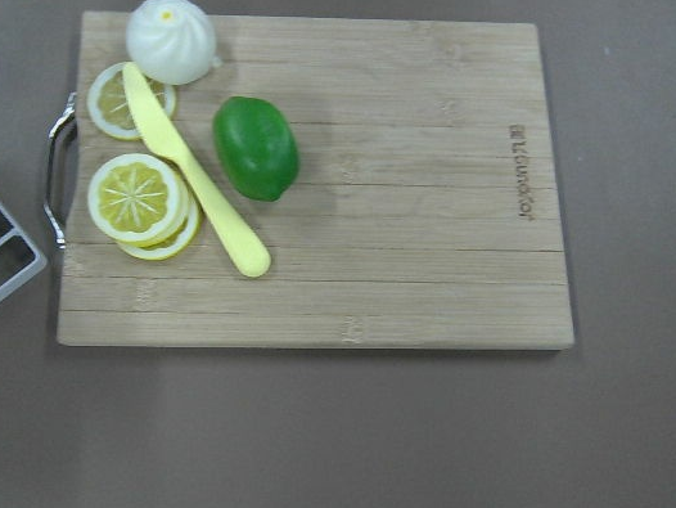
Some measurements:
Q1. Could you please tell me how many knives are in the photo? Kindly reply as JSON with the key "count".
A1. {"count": 1}

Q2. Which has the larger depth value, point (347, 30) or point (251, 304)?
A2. point (347, 30)

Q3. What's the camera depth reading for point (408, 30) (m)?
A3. 0.45

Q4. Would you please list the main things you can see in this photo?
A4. Cutting board, yellow knife, lemon slices, green lime, white bun

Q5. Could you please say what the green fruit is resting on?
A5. A wooden cutting board

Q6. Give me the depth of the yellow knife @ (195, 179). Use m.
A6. 0.39

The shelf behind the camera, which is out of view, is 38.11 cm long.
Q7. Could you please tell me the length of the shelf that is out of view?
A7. 38.11 cm

